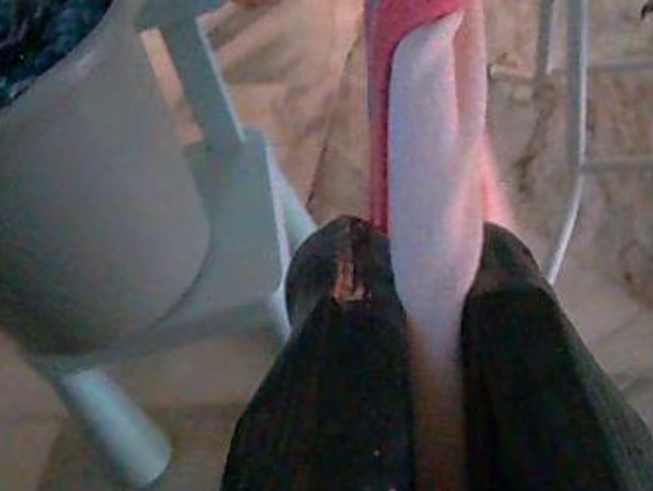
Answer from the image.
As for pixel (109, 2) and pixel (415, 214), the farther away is pixel (109, 2).
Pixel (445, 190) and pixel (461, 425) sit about 1.0in from each other.
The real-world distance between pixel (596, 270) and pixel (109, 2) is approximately 27.6in.
